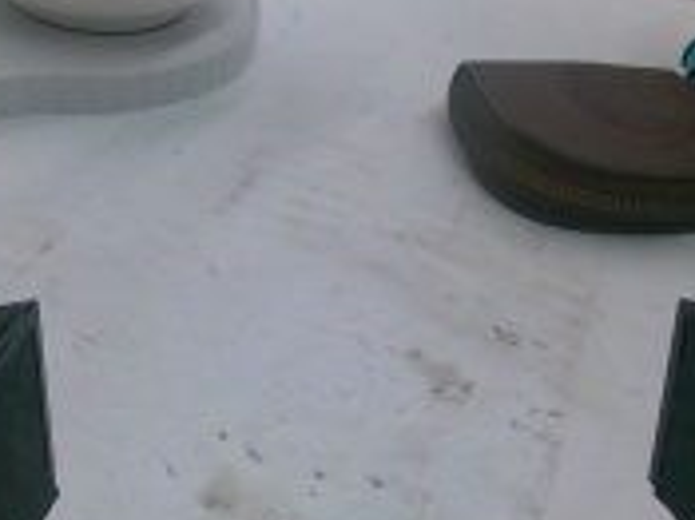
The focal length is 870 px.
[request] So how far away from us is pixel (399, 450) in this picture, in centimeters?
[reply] ~21.6 centimeters.
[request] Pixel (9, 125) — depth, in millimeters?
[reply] ~295 millimeters.
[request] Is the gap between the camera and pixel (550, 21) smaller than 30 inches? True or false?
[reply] True.
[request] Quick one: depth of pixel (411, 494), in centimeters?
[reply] ~20.5 centimeters.
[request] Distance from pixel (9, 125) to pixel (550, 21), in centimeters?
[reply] ~30.3 centimeters.
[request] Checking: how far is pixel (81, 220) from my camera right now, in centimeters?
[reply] ~26.2 centimeters.
